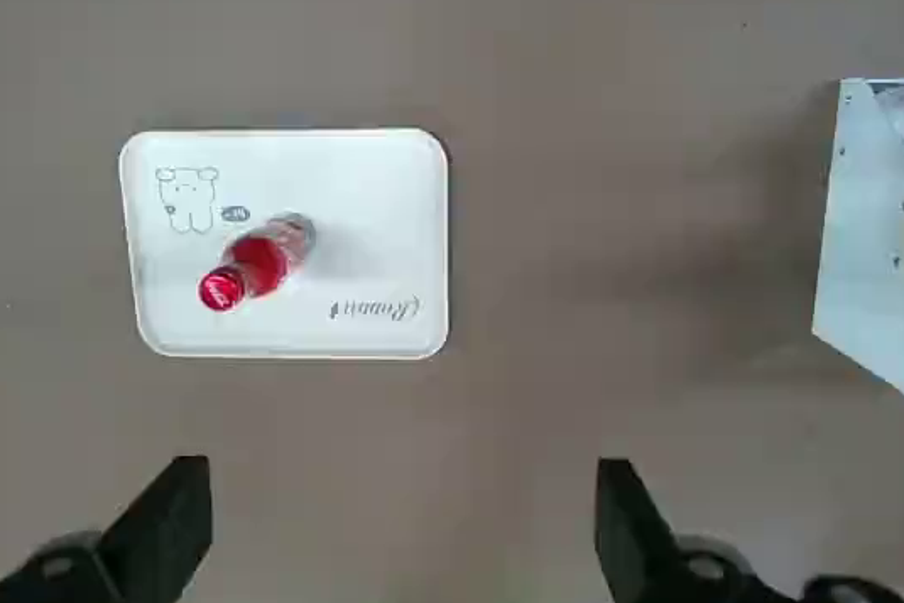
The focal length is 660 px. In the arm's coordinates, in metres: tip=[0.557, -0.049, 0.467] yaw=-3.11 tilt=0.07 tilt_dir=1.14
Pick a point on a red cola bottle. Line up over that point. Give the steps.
Red cola bottle: at (250, 266)
Going straight down, the gripper lands at: (457, 214)
Gap right in the picture ≈ -0.149 m
Gap up in the picture ≈ -0.018 m
Picture right, in the arm's axes = (cos(yaw), sin(yaw)) = (cos(-3.11), sin(-3.11)) = (-1.000, -0.032)
Picture up, in the arm's axes = (-sin(yaw), cos(yaw)) = (0.032, -1.000)
Move = gap right · picture right + gap up · picture up = -0.149 · (-1.000, -0.032) + (-0.018) · (0.032, -1.000) = (0.148, 0.023) m
Target = tip + move = (0.557, -0.049) + (0.148, 0.023) = (0.705, -0.026) m
Length of the move = √(0.148² + 0.023²) = 0.150 m
Lined up before the move (within 0.02 m)? 0.150 ≥ 0.02, so no
